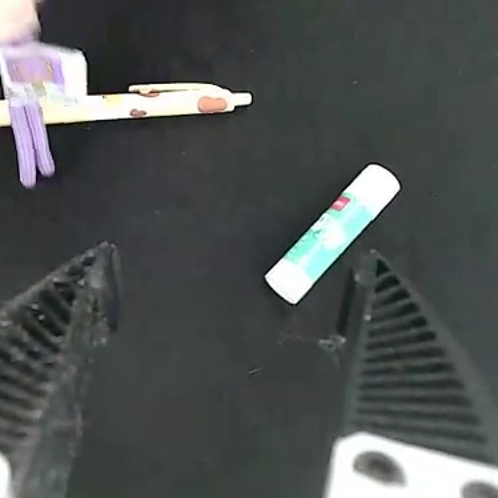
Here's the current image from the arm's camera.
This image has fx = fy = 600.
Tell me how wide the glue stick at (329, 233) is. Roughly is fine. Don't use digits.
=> Two centimetres.
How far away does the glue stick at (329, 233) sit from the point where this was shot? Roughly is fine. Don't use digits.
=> Thirty-one centimetres.
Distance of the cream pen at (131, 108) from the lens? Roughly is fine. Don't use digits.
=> Twenty-eight centimetres.
